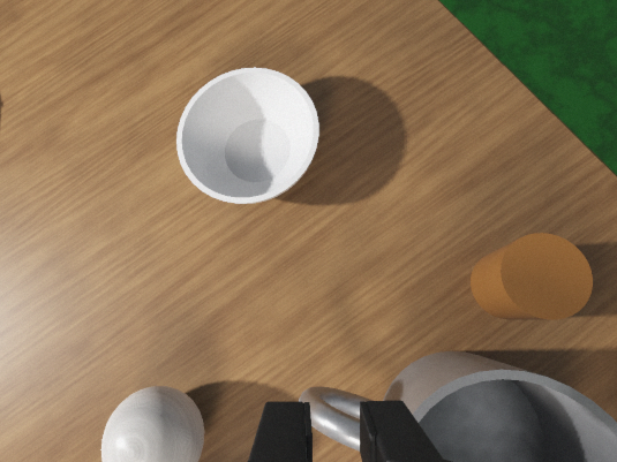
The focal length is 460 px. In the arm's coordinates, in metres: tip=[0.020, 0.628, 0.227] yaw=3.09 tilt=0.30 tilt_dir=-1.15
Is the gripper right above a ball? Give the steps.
Ball: at (155, 428)
Where the gripper would land: (349, 369)
Error right in the image ≈ -0.086 m
Error up in the image ≈ -0.021 m
Image right, in the arm's axes = (cos(yaw), sin(yaw)) = (cos(3.09), sin(3.09)) = (-0.999, 0.052)
Image up, in the arm's axes = (-sin(yaw), cos(yaw)) = (-0.052, -0.999)
Move = error right * image right + error up * image up = -0.086 * (-0.999, 0.052) + (-0.021) * (-0.052, -0.999) = (0.087, 0.017) m
Goal = tip + move = (0.020, 0.628) + (0.087, 0.017) = (0.107, 0.645) m
Length of the move = sqrt(0.087^2 + 0.017^2) = 0.089 m
Lined up (within 0.02 m)? 0.089 >= 0.02, so no
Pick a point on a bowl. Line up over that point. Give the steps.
Bowl: at (248, 135)
Where the gripper would land: (349, 369)
Error right in the image ≈ -0.057 m
Error up in the image ≈ 0.133 m
Image right, in the arm's axes = (cos(yaw), sin(yaw)) = (cos(3.09), sin(3.09)) = (-0.999, 0.052)
Image up, in the arm's axes = (-sin(yaw), cos(yaw)) = (-0.052, -0.999)
Move = error right * image right + error up * image up = -0.057 * (-0.999, 0.052) + 0.133 * (-0.052, -0.999) = (0.050, -0.136) m
Goal = tip + move = (0.020, 0.628) + (0.050, -0.136) = (0.070, 0.492) m
Length of the move = sqrt(0.050^2 + (-0.136)^2) = 0.145 m
Already lined up (within 0.02 m)? 0.145 >= 0.02, so no
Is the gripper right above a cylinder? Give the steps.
Cylinder: at (533, 279)
Where the gripper would land: (349, 369)
Error right in the image ≈ 0.078 m
Error up in the image ≈ 0.040 m
Image right, in the arm's axes = (cos(yaw), sin(yaw)) = (cos(3.09), sin(3.09)) = (-0.999, 0.052)
Image up, in the arm's axes = (-sin(yaw), cos(yaw)) = (-0.052, -0.999)
Move = error right * image right + error up * image up = 0.078 * (-0.999, 0.052) + 0.040 * (-0.052, -0.999) = (-0.080, -0.036) m
Goal = tip + move = (0.020, 0.628) + (-0.080, -0.036) = (-0.060, 0.592) m
Length of the move = sqrt((-0.080)^2 + (-0.036)^2) = 0.088 m
Lined up (within 0.02 m)? 0.088 >= 0.02, so no
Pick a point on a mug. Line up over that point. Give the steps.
Mug: at (484, 414)
Where the gripper would land: (349, 369)
Error right in the image ≈ 0.064 m
Error up in the image ≈ -0.020 m
Image right, in the arm's axes = (cos(yaw), sin(yaw)) = (cos(3.09), sin(3.09)) = (-0.999, 0.052)
Image up, in the arm's axes = (-sin(yaw), cos(yaw)) = (-0.052, -0.999)
Move = error right * image right + error up * image up = 0.064 * (-0.999, 0.052) + (-0.020) * (-0.052, -0.999) = (-0.063, 0.023) m
Goal = tip + move = (0.020, 0.628) + (-0.063, 0.023) = (-0.043, 0.651) m
Length of the move = sqrt((-0.063)^2 + 0.023^2) = 0.067 m
Already lined up (within 0.02 m)? 0.067 >= 0.02, so no
